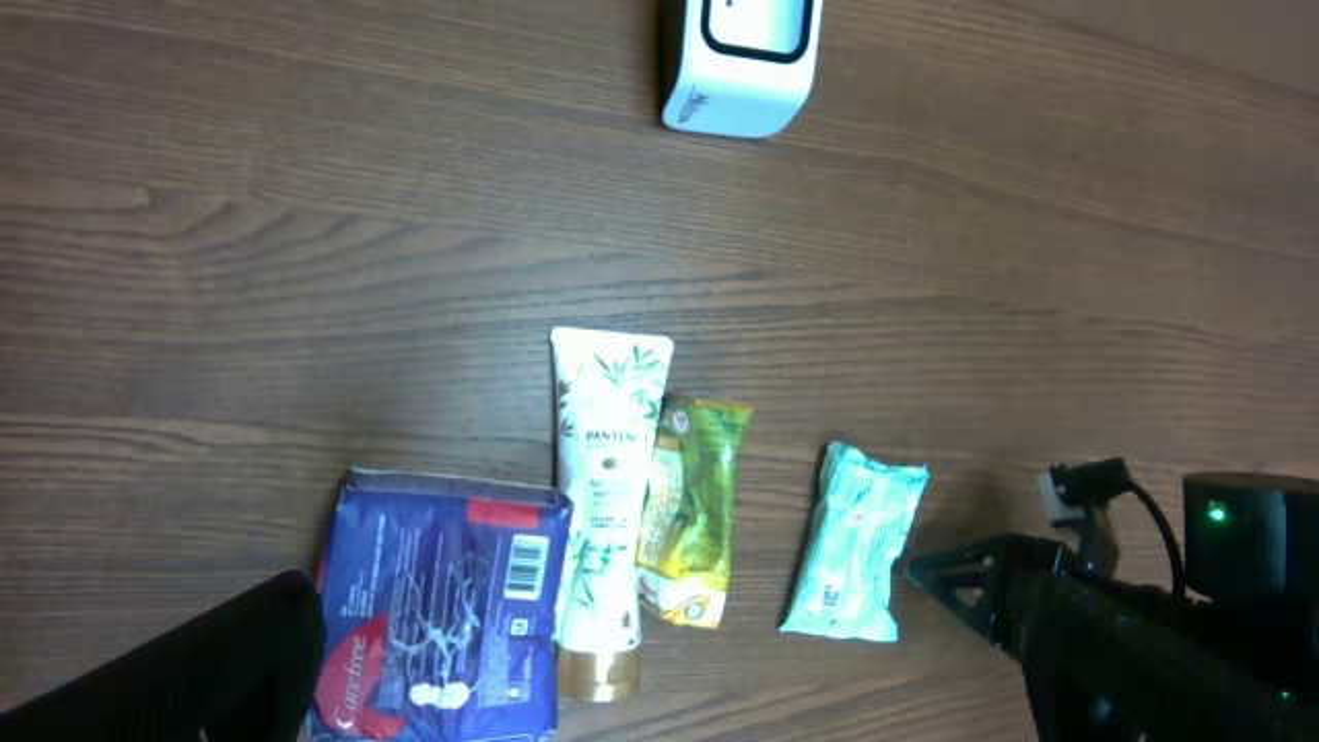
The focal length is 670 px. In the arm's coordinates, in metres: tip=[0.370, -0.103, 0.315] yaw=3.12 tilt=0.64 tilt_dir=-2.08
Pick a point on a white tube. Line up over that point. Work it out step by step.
White tube: at (611, 363)
Where the gripper would land: (486, 484)
Offset right in the picture: about 0.074 m
Offset up in the picture: about 0.072 m
Picture right, in the arm's axes = (cos(yaw), sin(yaw)) = (cos(3.12), sin(3.12)) = (-1.000, 0.022)
Picture up, in the arm's axes = (-sin(yaw), cos(yaw)) = (-0.022, -1.000)
Move = offset right * picture right + offset up * picture up = 0.074 * (-1.000, 0.022) + 0.072 * (-0.022, -1.000) = (-0.076, -0.070) m
Goal = tip + move = (0.370, -0.103) + (-0.076, -0.070) = (0.294, -0.173) m
Length of the move = sqrt((-0.076)^2 + (-0.070)^2) = 0.103 m
Lined up to begin with (within 0.02 m)? 0.103 >= 0.02, so no
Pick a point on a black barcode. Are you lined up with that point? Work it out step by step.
Black barcode: at (528, 553)
Where the gripper would land: (486, 484)
Offset right in the picture: about 0.022 m
Offset up in the picture: about -0.036 m
Picture right, in the arm's axes = (cos(yaw), sin(yaw)) = (cos(3.12), sin(3.12)) = (-1.000, 0.022)
Picture up, in the arm's axes = (-sin(yaw), cos(yaw)) = (-0.022, -1.000)
Move = offset right * picture right + offset up * picture up = 0.022 * (-1.000, 0.022) + (-0.036) * (-0.022, -1.000) = (-0.021, 0.036) m
Goal = tip + move = (0.370, -0.103) + (-0.021, 0.036) = (0.349, -0.067) m
Length of the move = sqrt((-0.021)^2 + 0.036^2) = 0.042 m
Lined up (within 0.02 m)? 0.042 >= 0.02, so no
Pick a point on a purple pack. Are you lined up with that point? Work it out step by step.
Purple pack: at (442, 567)
Where the gripper would land: (486, 484)
Offset right in the picture: about -0.021 m
Offset up in the picture: about -0.040 m
Picture right, in the arm's axes = (cos(yaw), sin(yaw)) = (cos(3.12), sin(3.12)) = (-1.000, 0.022)
Picture up, in the arm's axes = (-sin(yaw), cos(yaw)) = (-0.022, -1.000)
Move = offset right * picture right + offset up * picture up = -0.021 * (-1.000, 0.022) + (-0.040) * (-0.022, -1.000) = (0.022, 0.040) m
Goal = tip + move = (0.370, -0.103) + (0.022, 0.040) = (0.392, -0.063) m
Length of the move = sqrt(0.022^2 + 0.040^2) = 0.046 m
Lined up (within 0.02 m)? 0.046 >= 0.02, so no
